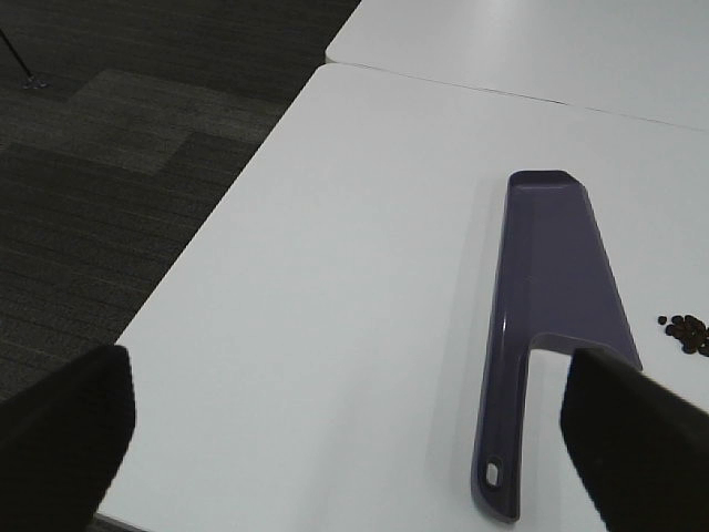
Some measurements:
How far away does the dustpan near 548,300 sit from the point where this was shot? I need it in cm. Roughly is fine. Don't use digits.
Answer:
Forty-five centimetres
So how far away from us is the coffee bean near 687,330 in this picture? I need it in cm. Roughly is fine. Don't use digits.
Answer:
Forty-four centimetres
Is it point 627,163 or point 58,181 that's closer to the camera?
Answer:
Point 627,163
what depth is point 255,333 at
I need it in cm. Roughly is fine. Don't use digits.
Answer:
Forty-two centimetres
